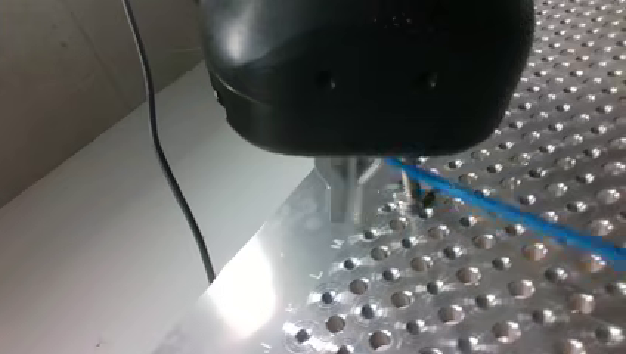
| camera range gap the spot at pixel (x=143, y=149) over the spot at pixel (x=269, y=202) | 0.57 m |
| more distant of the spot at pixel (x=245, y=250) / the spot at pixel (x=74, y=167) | the spot at pixel (x=74, y=167) |
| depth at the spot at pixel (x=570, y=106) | 0.25 m |
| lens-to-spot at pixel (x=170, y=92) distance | 2.35 m |
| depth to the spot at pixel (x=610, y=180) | 0.20 m |
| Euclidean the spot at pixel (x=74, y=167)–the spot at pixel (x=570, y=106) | 2.10 m |
